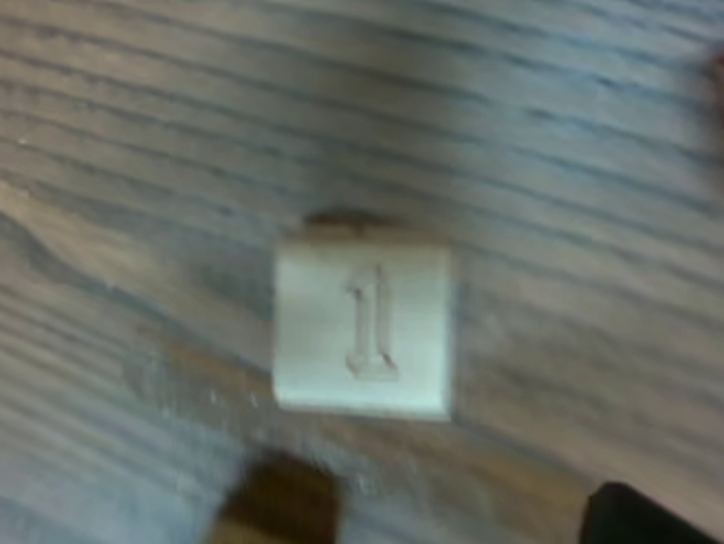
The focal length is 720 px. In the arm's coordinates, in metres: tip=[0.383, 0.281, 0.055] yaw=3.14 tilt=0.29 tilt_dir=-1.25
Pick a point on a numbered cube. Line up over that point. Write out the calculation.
Numbered cube: pixel (366, 280)
Where the gripper would land: (320, 428)
Gap right in the image ≈ 0.008 m
Gap up in the image ≈ 0.027 m
Image right, in the arm's axes = (cos(yaw), sin(yaw)) = (cos(3.14), sin(3.14)) = (-1.000, 0.002)
Image up, in the arm's axes = (-sin(yaw), cos(yaw)) = (-0.002, -1.000)
Move = gap right × image right + gap up × image up = 0.008 × (-1.000, 0.002) + 0.027 × (-0.002, -1.000) = (-0.008, -0.027) m
Goal = tip + move = (0.383, 0.281) + (-0.008, -0.027) = (0.375, 0.254) m
Length of the move = √((-0.008)² + (-0.027)²) = 0.028 m
Lined up before the move (within 0.02 m)? 0.028 ≥ 0.02, so no
